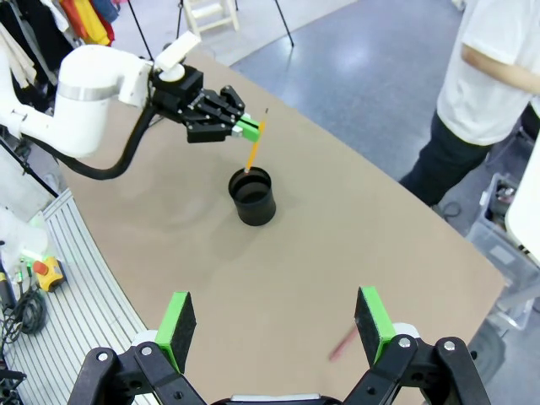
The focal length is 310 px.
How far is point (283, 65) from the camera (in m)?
2.316
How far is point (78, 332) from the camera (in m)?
0.692
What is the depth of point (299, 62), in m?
2.321
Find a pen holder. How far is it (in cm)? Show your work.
Position in the image: (250, 189)
Endpoints: (247, 173), (257, 225)
Span in the image = √((257 − 247)² + (225 − 173)²) = 53 px
True span ≈ 10.8 cm
Depth = focal length × true span / span in the image = 310 × 10.8 / 53 = 63.2 cm
